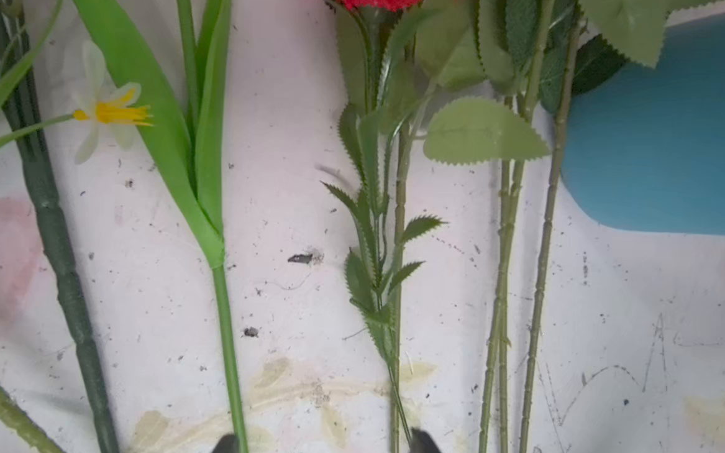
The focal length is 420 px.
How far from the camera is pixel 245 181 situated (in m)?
0.178

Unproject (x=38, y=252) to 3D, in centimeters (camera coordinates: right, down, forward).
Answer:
(-12.4, 0.9, 14.9)

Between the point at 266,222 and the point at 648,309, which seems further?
the point at 648,309

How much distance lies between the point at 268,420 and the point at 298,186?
0.104 metres

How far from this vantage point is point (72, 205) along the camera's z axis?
152mm

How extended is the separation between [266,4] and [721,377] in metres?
0.391

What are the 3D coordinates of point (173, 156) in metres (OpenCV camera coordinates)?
(-0.071, -0.024, 0.150)

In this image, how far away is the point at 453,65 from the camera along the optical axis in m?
0.188

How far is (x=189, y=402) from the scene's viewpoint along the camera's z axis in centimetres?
17.8

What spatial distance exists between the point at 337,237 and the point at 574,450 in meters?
0.209

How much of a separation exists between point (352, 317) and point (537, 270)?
0.115m

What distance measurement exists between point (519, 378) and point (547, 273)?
6.0 cm

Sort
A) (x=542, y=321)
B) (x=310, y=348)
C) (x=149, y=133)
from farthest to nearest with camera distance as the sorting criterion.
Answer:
(x=542, y=321)
(x=310, y=348)
(x=149, y=133)

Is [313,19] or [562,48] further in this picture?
[562,48]

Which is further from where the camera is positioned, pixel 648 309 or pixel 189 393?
pixel 648 309

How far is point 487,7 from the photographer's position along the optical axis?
18.1 centimetres

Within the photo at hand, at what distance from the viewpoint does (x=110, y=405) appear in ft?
0.541

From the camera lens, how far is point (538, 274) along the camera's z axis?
0.235m

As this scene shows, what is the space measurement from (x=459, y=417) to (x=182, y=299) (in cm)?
16.2

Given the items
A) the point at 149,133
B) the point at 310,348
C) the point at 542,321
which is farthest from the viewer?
the point at 542,321

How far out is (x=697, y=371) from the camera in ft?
1.050

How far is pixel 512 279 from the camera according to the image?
0.244 m

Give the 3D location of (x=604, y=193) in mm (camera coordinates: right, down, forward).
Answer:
(122, -16, 226)
